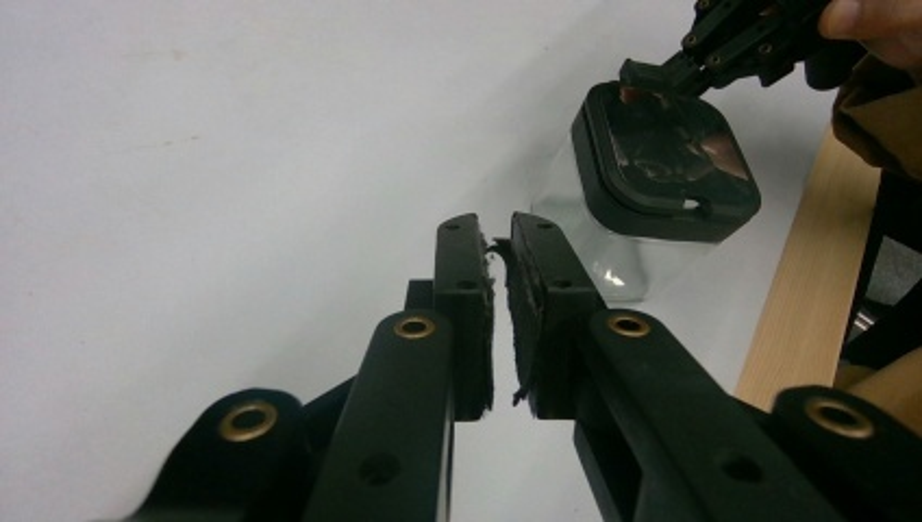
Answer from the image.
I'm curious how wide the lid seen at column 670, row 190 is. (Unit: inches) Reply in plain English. The span of the lid seen at column 670, row 190 from edge to edge is 3.0 in.
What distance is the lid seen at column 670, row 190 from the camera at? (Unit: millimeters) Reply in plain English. From the lens, the lid seen at column 670, row 190 is about 193 mm away.
